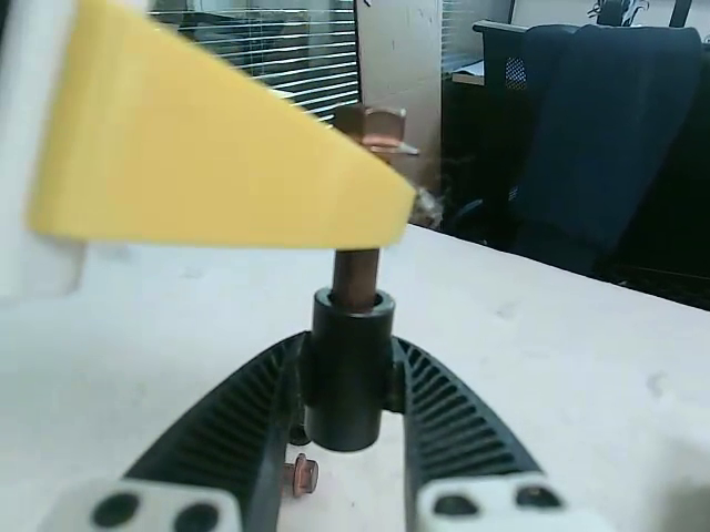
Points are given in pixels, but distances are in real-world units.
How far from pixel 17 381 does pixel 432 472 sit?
0.34m

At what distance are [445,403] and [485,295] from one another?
0.34 metres

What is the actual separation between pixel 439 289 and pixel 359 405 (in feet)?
1.06

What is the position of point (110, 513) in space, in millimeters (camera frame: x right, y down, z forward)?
(-35, 34, 69)

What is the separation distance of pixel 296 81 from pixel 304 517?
962 millimetres

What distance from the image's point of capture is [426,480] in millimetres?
81

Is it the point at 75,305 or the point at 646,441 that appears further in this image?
the point at 75,305

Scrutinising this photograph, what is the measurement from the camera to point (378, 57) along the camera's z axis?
115.7 cm

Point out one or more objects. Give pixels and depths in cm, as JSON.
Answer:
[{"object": "loose copper bolt", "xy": [301, 473], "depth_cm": 24.9}, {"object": "black sleeve", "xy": [347, 389], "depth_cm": 12.2}]

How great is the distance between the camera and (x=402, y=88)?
4.180 ft

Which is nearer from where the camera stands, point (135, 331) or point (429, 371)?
point (429, 371)

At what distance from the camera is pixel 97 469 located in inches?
10.45

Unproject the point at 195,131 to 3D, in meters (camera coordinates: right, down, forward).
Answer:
(-0.022, -0.017, 0.064)

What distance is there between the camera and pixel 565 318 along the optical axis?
0.40 metres

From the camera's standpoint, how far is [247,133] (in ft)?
0.23

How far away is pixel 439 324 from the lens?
39.2cm

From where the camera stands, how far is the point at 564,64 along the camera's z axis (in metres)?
0.46

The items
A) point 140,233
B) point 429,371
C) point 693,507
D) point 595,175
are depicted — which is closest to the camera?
point 140,233
